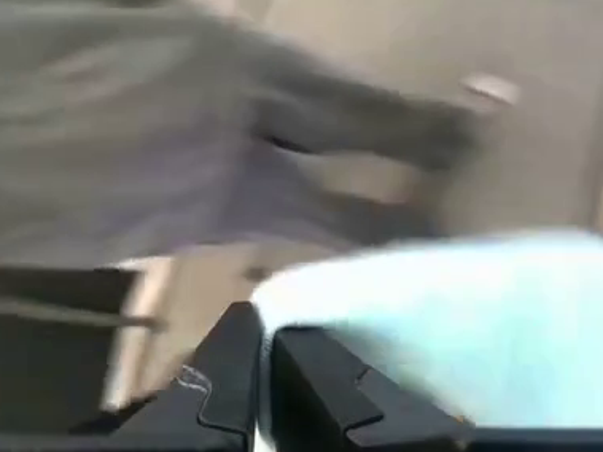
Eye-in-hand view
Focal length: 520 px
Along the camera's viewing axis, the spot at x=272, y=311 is 99 millimetres out.
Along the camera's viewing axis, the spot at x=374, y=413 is 64 millimetres out.
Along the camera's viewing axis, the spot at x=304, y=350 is 82 millimetres out.
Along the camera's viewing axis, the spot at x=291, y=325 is 94 millimetres out.
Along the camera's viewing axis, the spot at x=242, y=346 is 81 millimetres out.
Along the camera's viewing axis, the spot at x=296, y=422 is 80 millimetres out.
